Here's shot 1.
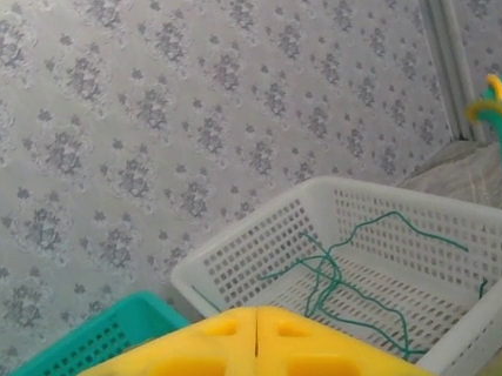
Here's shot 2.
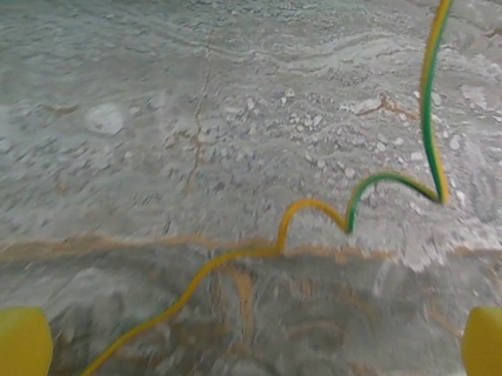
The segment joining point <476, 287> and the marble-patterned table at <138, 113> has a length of 11.7 cm.
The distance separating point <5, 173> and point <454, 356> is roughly 13.9 cm.
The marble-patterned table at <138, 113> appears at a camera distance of 13.9 cm.
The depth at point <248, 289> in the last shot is 13.2 cm.
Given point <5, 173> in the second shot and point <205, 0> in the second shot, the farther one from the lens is point <205, 0> in the second shot.
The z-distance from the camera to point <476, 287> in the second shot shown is 14.3 cm.
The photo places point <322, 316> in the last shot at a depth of 13.3 cm.
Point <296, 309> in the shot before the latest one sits 58.2 cm from the camera.
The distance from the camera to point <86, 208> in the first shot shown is 53.3 cm.
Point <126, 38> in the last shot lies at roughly 14.4 cm from the camera.
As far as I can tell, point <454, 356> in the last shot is 13.6 cm from the camera.
